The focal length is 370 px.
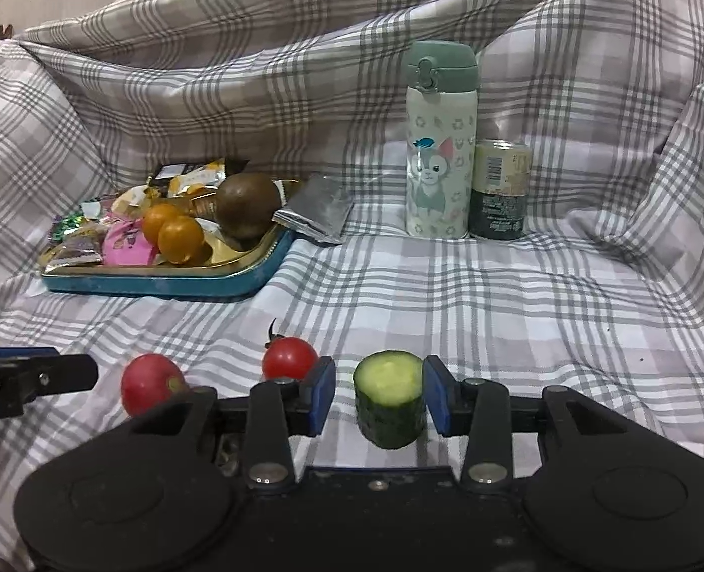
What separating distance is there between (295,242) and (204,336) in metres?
0.12

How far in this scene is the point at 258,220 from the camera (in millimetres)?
314

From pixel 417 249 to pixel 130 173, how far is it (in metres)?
0.43

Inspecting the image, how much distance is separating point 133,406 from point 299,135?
0.35 m

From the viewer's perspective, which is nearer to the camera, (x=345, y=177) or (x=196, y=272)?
(x=196, y=272)

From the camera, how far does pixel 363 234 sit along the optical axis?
0.36 meters

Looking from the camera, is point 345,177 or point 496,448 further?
point 345,177

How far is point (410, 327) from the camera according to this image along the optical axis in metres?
0.25

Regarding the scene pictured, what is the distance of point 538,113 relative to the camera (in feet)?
1.01

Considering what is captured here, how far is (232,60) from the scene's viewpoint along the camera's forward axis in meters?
0.36

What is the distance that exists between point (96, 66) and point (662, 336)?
2.226 ft

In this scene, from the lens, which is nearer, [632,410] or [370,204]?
[632,410]

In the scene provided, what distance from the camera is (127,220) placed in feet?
1.08

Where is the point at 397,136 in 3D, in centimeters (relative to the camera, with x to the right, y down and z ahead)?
(4.7, -16.2, 38.2)

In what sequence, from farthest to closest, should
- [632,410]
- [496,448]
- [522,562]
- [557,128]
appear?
[557,128] → [632,410] → [496,448] → [522,562]

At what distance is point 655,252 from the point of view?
0.26 meters

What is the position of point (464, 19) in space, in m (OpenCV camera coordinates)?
(0.102, -0.254, 0.279)

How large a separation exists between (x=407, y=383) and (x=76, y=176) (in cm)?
52.0

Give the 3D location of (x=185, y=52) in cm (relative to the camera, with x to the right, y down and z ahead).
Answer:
(-22.3, -29.8, 38.1)

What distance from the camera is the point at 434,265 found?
31.0cm

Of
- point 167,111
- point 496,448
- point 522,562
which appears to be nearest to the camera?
point 522,562

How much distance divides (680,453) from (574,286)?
0.25 meters

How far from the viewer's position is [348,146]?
408mm
